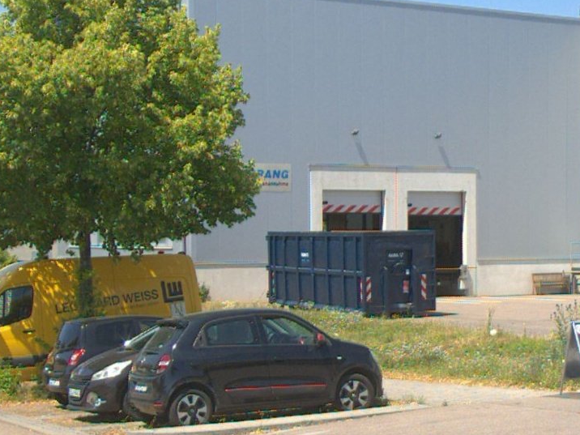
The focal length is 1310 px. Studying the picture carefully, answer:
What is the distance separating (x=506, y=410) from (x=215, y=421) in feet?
14.0

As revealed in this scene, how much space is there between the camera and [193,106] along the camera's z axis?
2575 cm

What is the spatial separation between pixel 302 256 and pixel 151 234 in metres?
18.6

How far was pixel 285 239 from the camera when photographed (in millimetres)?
43180

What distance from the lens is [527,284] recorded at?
54990mm

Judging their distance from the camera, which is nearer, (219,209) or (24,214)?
(24,214)

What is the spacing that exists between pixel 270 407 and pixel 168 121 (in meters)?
6.95

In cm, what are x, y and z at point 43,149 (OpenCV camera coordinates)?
(-417, -109, 2284)

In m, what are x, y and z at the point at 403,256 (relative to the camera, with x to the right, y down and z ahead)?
(3.40, 1.10, 38.92)

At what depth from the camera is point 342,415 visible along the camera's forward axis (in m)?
17.5

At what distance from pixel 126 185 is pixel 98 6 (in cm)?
302

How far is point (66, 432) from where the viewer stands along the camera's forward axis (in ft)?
59.7

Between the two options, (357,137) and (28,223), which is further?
(357,137)

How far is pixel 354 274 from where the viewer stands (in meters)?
38.6

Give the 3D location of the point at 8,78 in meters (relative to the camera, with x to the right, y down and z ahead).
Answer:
(-4.61, -2.17, 22.22)

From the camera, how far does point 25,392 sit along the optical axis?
2469 centimetres

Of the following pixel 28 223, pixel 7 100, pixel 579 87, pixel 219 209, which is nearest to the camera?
pixel 7 100

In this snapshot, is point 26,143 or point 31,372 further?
point 31,372

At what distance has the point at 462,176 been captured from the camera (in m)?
53.7

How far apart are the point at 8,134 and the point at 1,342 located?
4840 mm

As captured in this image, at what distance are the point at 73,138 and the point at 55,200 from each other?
115cm

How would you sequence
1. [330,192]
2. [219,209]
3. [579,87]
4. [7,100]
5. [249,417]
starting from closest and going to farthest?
[249,417] → [7,100] → [219,209] → [330,192] → [579,87]

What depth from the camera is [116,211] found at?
2426 cm
